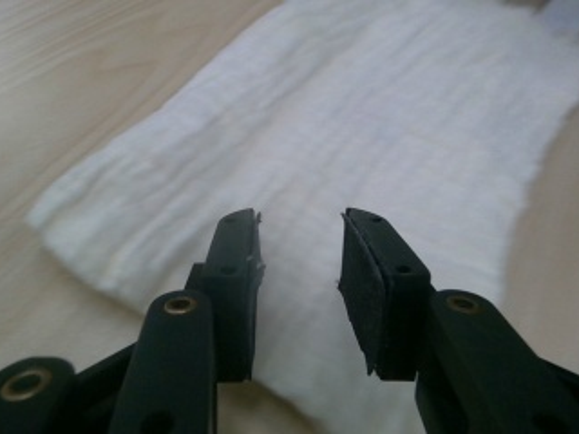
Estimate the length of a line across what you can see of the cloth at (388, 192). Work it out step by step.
True size ≈ 15.2 cm
Opposite edges: (196, 76), (503, 261)
Size in pixels = sqrt((503 - 196)^2 + (261 - 76)^2) = 358 px
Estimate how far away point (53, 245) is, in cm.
12.8
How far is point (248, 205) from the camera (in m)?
0.149
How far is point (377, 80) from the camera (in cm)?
20.0
